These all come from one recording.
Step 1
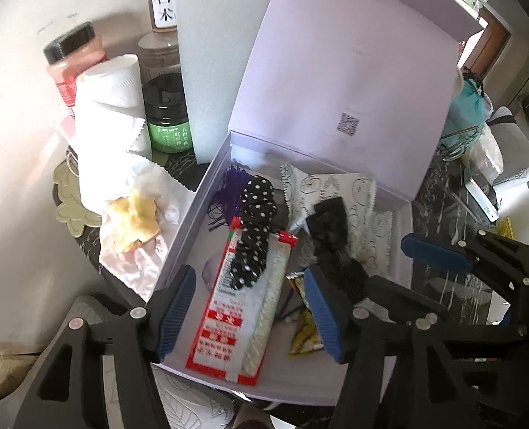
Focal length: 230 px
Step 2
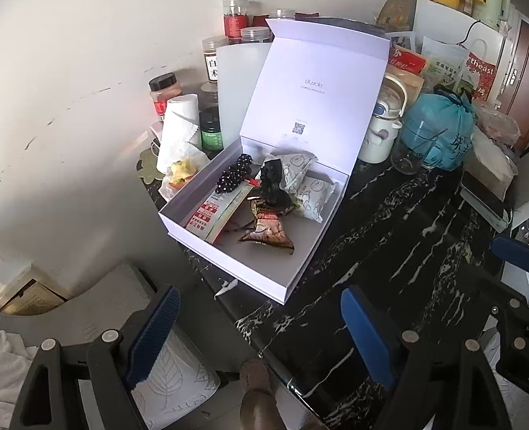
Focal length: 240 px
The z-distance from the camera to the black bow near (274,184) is 35.8 centimetres.
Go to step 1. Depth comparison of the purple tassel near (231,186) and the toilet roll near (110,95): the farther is the purple tassel.
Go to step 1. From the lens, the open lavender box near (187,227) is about 18.7 centimetres away.
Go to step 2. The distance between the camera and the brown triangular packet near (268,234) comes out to 33.6 centimetres.
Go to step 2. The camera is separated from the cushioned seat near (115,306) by 58.2 centimetres.
